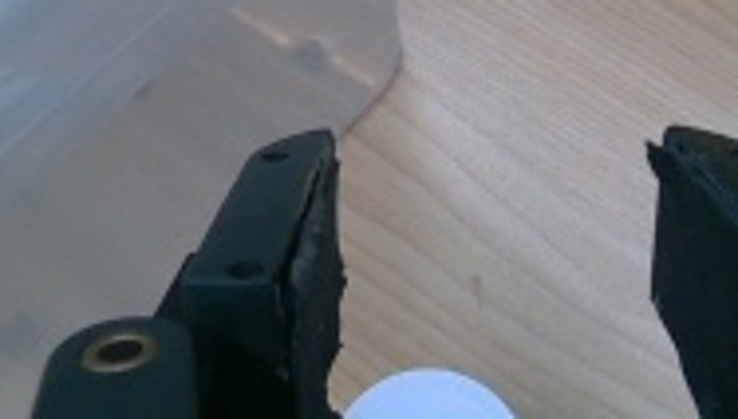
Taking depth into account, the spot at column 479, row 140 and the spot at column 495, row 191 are 2 cm apart.
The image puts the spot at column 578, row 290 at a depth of 23 cm.
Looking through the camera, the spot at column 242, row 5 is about 19 cm away.
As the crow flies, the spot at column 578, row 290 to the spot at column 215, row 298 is 18 cm.
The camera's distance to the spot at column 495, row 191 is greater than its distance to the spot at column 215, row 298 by 17 cm.
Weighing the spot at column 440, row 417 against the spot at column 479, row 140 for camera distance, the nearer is the spot at column 440, row 417.
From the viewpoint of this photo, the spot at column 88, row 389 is 7 cm away.
